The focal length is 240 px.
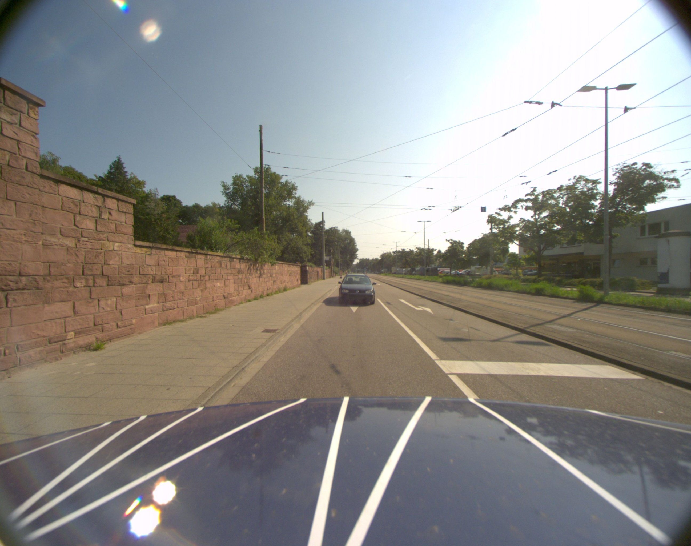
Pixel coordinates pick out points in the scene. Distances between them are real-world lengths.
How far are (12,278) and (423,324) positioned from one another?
8418mm

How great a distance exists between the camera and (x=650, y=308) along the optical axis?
9239mm

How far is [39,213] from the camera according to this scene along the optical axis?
11.7 feet

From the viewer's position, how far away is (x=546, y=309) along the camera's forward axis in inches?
411

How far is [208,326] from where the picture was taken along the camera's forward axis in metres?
6.65

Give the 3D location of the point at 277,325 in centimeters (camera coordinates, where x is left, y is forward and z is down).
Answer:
(197, 695, 141)

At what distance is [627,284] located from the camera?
1906 centimetres

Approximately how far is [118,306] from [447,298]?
1466 cm

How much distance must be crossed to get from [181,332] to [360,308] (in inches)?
268

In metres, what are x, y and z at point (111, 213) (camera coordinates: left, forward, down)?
(4.49, 4.62, -1.19)

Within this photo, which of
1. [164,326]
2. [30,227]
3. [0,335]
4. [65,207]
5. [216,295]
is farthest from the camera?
[216,295]

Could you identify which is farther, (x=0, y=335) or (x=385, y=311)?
(x=385, y=311)

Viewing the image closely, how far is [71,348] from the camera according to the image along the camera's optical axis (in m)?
3.99

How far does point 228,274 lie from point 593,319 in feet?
42.6

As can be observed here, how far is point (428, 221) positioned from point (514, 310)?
3401 cm

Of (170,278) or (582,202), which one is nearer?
(170,278)

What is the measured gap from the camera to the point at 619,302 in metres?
10.6

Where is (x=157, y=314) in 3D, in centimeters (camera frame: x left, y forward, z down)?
(449, 576, 93)

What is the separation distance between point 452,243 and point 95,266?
61.5 m

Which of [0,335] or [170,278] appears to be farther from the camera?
[170,278]

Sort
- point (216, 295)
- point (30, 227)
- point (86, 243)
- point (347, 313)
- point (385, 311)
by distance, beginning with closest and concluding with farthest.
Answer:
point (30, 227), point (86, 243), point (216, 295), point (347, 313), point (385, 311)

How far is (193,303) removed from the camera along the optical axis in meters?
7.04

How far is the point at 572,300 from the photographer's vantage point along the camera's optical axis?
12446 millimetres
